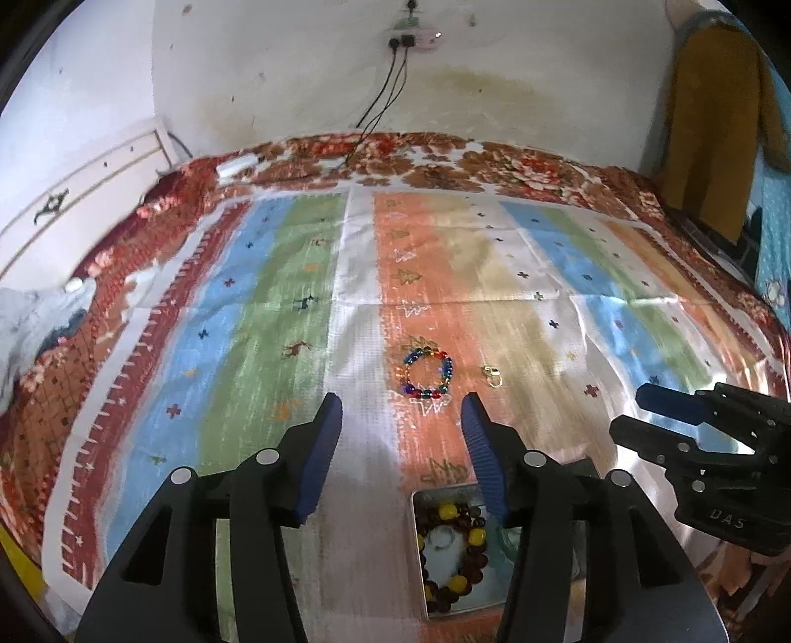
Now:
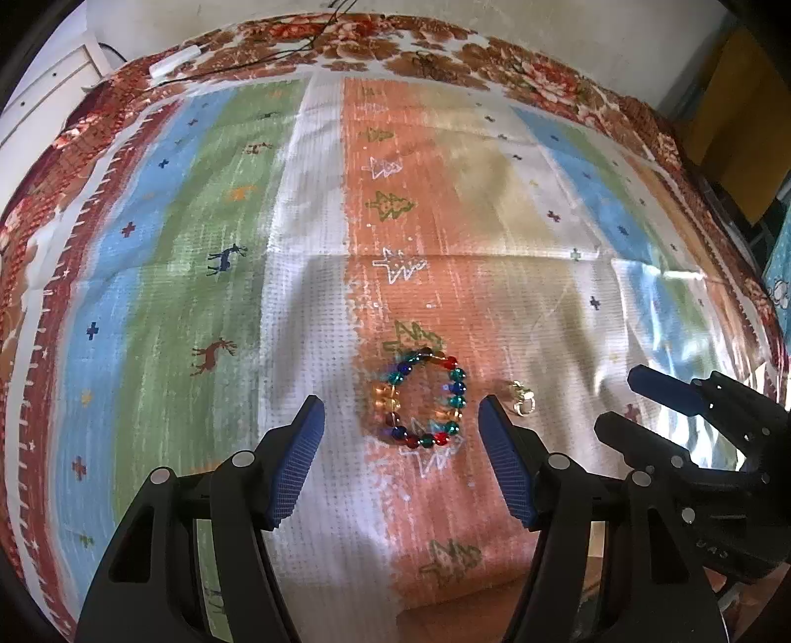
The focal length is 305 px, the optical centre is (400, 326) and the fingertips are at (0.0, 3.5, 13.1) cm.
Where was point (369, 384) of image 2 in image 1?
[392, 365]
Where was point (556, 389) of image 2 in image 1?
[521, 373]
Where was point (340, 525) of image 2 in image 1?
[368, 436]
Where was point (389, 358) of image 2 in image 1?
[405, 353]
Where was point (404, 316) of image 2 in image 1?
[414, 333]
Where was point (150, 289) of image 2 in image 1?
[250, 316]
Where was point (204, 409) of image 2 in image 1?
[288, 374]
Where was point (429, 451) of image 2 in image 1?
[429, 402]
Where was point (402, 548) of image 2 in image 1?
[409, 459]
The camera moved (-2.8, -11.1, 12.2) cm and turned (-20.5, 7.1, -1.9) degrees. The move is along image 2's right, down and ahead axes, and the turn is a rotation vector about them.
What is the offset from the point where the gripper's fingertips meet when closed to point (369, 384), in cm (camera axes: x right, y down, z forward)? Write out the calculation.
Match in image 1: (392, 365)
Lens distortion: small
Corrected for the turn = (392, 365) rotated by (20.5, -7.1, 1.9) degrees = (353, 253)
Shift in y = 253 - 384 = -131 px
Pixels from centre = 253 - 326 = -73 px
Depth = (focal length * move down - pixels from centre * move ahead) / shift = (305 * (-11.1) - (-73) * 12.2) / (-131) = (-3385.5 - (-890.6)) / (-131) = -2494.9 / (-131) = 19.0 cm
Right of the camera = (x - centre x) * depth / focal length = (369 - 400) * 19.0 / 305 = -1.9 cm
Down from the camera = (y - centre y) * depth / focal length = (384 - 326) * 19.0 / 305 = 3.6 cm
From the fingertips = (right, down, depth) - fingertips = (-1.9, 3.6, 19.0) - (0.0, 3.5, 13.1) = (-1.9, 0.1, 5.9) cm
Between the fingers? no
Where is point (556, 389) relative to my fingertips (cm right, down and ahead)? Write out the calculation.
Match in image 1: (521, 373)
Lens distortion: large, but it mostly cancels out here
Corrected for the turn = (521, 373) rotated by (20.5, -7.1, 1.9) degrees = (480, 266)
Shift in y = 266 - 389 = -123 px
Pixels from centre = 266 - 326 = -60 px
Depth = (focal length * move down - pixels from centre * move ahead) / shift = (305 * (-11.1) - (-60) * 12.2) / (-123) = (-3385.5 - (-732)) / (-123) = -2653.5 / (-123) = 21.6 cm
Right of the camera ~ 12.4 cm
Down from the camera ~ 4.9 cm
From the fingertips = (right, down, depth) - fingertips = (12.4, 4.9, 21.6) - (0.0, 3.5, 13.1) = (12.4, 1.4, 8.5) cm
Between the fingers? no
